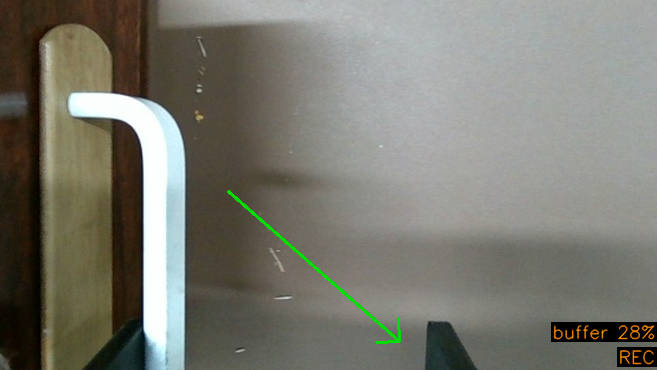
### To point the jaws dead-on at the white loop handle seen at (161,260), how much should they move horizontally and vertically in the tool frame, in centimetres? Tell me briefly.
Shift it 3.7 centimetres left and 3.4 centimetres up.

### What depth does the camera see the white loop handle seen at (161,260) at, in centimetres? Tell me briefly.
Close to 13.7 centimetres.

